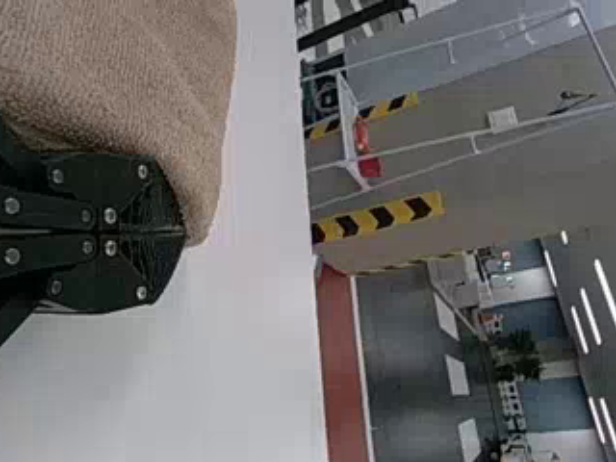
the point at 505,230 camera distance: 233 centimetres
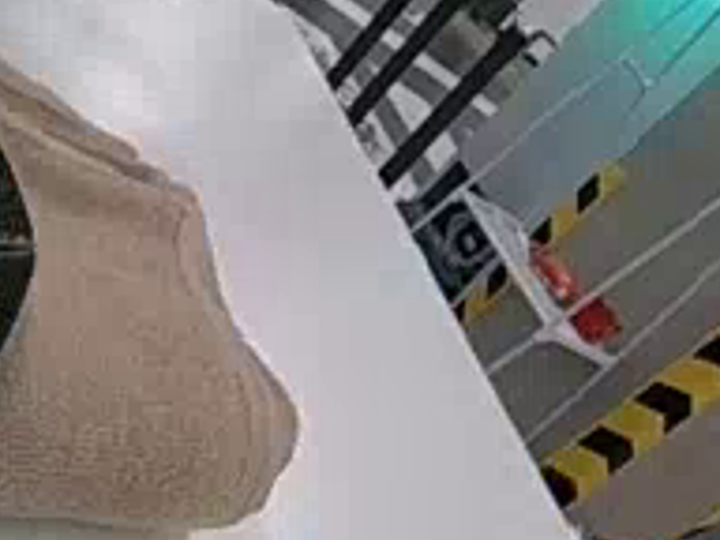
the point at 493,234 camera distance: 221 centimetres
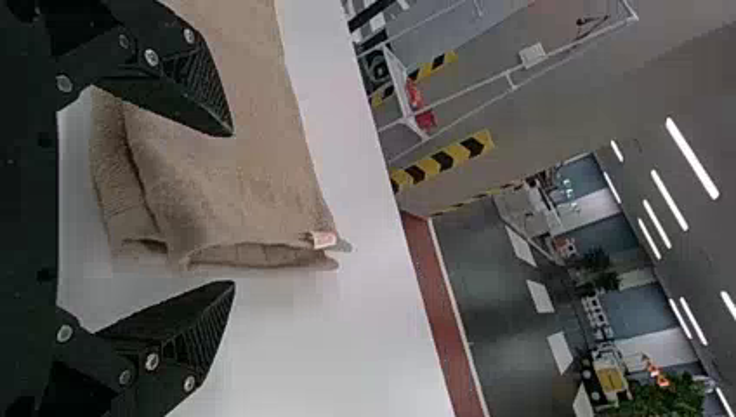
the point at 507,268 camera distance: 545 centimetres
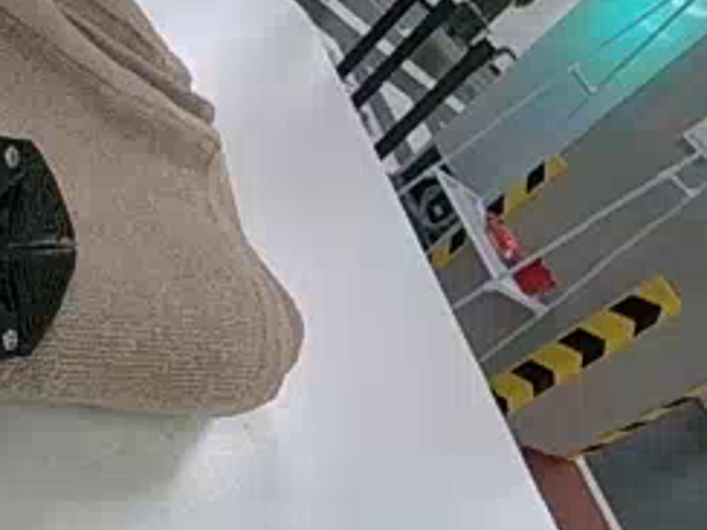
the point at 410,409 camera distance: 39 centimetres
